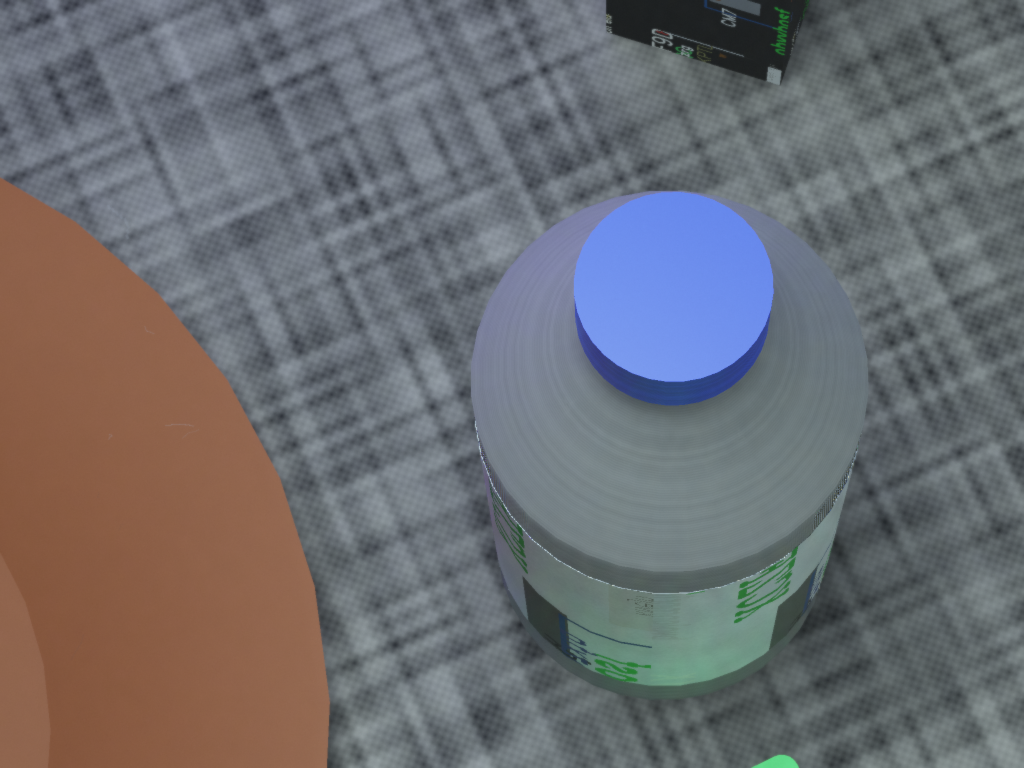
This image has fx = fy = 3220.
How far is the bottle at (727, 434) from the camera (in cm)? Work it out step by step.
True size ≈ 6.4 cm
Edge pixels: (484, 475), (865, 411)
Size in the image = sqrt((865 - 484)^2 + (475 - 411)^2) = 386 px
Depth = focal length * true size / size in the image = 3220 * 6.4 / 386 = 53.4 cm
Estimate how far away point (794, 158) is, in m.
0.66
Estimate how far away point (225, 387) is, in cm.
63.4
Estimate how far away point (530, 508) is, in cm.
52.4
